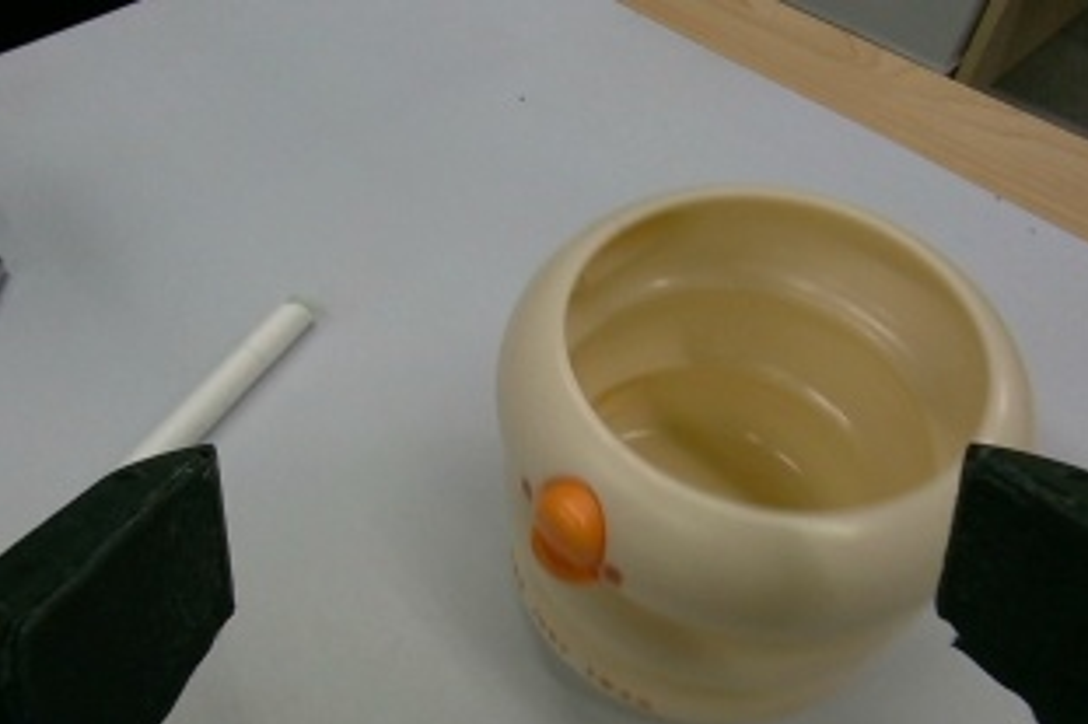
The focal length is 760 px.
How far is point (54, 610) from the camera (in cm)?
6.2
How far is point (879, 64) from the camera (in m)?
0.396
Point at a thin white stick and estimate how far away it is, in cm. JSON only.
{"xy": [285, 323], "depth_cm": 26.7}
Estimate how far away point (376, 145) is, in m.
0.340
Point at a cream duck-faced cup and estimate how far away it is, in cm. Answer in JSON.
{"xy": [764, 368], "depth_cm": 19.7}
